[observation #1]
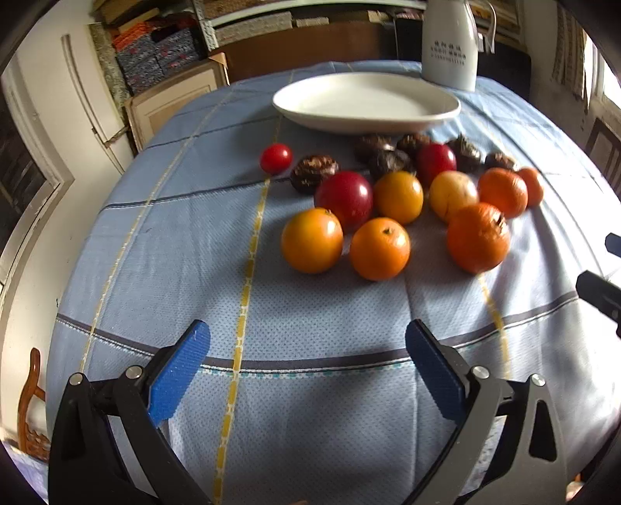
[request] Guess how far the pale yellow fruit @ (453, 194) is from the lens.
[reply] Estimated at 14.3 centimeters.
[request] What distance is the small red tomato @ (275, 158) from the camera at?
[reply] About 20.9 centimeters from the camera.
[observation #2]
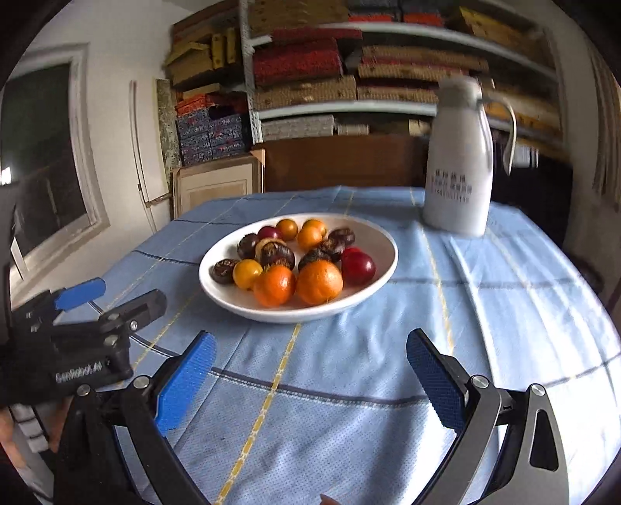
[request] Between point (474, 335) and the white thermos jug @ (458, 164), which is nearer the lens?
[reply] Point (474, 335) is closer to the camera.
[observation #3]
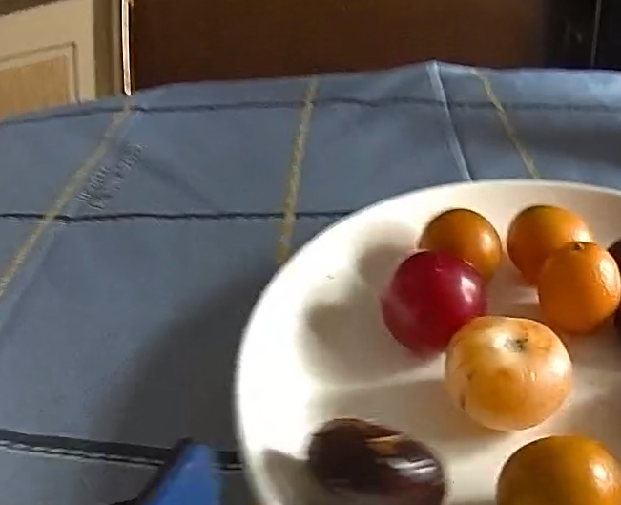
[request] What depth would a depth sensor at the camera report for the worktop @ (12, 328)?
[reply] Roughly 26.5 centimeters.
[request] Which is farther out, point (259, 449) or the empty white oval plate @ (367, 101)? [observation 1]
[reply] The empty white oval plate @ (367, 101) is further away.
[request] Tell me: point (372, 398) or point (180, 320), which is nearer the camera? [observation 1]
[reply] Point (372, 398) is nearer.
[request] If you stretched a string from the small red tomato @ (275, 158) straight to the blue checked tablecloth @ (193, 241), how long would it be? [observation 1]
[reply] Around 10.6 centimeters, point to point.
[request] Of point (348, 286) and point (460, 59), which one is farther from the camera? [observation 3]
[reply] Point (460, 59) is further.
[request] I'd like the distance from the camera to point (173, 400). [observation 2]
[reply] Depth: 6.5 centimeters.
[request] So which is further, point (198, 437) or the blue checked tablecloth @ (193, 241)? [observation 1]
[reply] That's the blue checked tablecloth @ (193, 241).
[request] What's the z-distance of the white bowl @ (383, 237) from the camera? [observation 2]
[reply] Depth: 33.1 centimeters.
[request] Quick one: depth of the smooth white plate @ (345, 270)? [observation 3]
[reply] About 24.4 centimeters.
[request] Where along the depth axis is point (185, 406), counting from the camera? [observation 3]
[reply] About 22.1 centimeters.
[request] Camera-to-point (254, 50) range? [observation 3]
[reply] The camera is 103.9 centimeters from point (254, 50).
